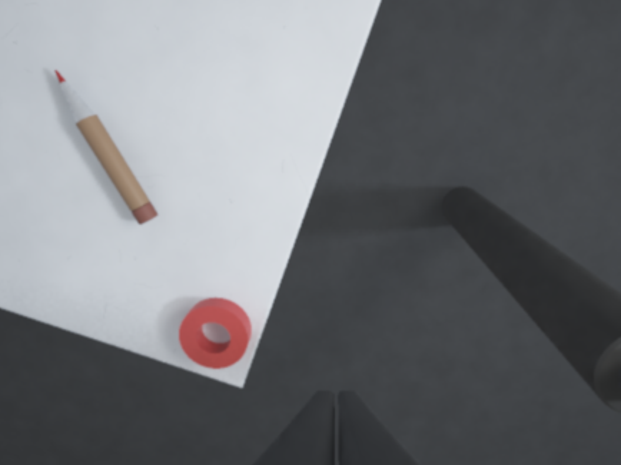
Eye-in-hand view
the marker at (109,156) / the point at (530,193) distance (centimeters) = 91.0
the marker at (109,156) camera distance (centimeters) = 37.7
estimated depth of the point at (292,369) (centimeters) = 117.4
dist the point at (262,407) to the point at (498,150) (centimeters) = 86.8
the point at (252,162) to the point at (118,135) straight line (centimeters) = 11.7
